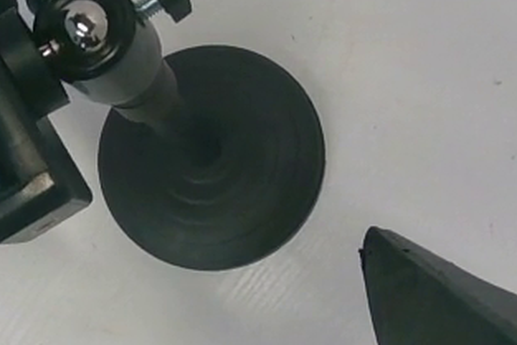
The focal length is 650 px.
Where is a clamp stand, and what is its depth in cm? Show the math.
Position in the image: (210, 144)
Endpoints: (102, 142), (275, 64)
Span in the image = √((275 − 102)² + (142 − 64)²) = 190 px
Actual span ≈ 9.5 cm
Distance = focal length × actual span / span in the image = 650 × 9.5 / 190 = 32.5 cm
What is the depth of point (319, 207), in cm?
30.9
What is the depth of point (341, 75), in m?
0.32
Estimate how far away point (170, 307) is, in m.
0.32
